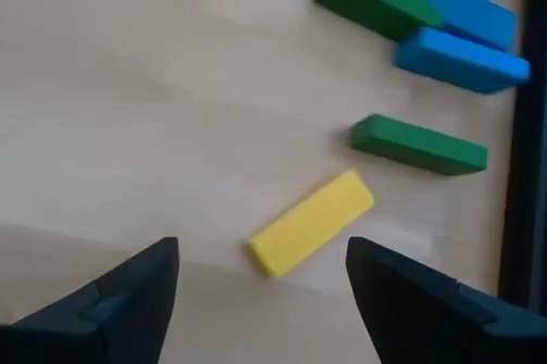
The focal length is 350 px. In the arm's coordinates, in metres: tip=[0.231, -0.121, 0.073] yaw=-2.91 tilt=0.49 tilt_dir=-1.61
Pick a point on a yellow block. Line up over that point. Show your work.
Yellow block: pixel (311, 222)
Going straight down, the gripper lands at: (230, 243)
Gap right in the picture ~ 0.044 m
Gap up in the picture ~ 0.011 m
Picture right, in the arm's axes = (cos(yaw), sin(yaw)) = (cos(-2.91), sin(-2.91)) = (-0.973, -0.230)
Picture up, in the arm's axes = (-sin(yaw), cos(yaw)) = (0.230, -0.973)
Move = gap right * picture right + gap up * picture up = 0.044 * (-0.973, -0.230) + 0.011 * (0.230, -0.973) = (-0.040, -0.021) m
Target = tip + move = (0.231, -0.121) + (-0.040, -0.021) = (0.191, -0.142) m
Length of the move = sqrt((-0.040)**2 + (-0.021)**2) = 0.045 m
Lined up before moving (within 0.02 m)? 0.045 >= 0.02, so no
